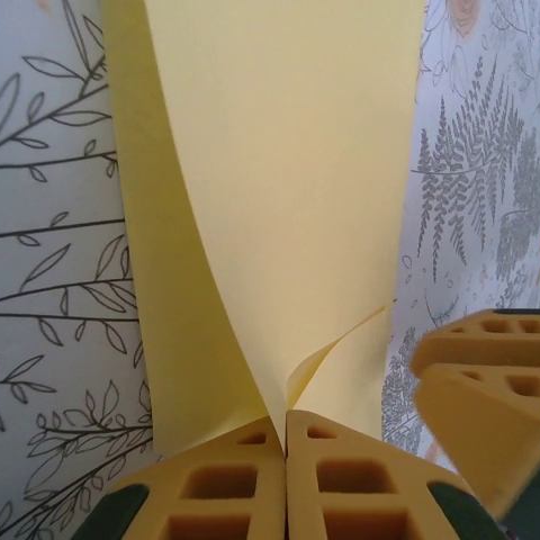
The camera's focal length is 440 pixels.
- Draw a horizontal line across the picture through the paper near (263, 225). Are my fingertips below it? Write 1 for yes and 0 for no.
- 1
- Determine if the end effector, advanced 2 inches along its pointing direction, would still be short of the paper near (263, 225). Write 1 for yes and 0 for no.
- 0
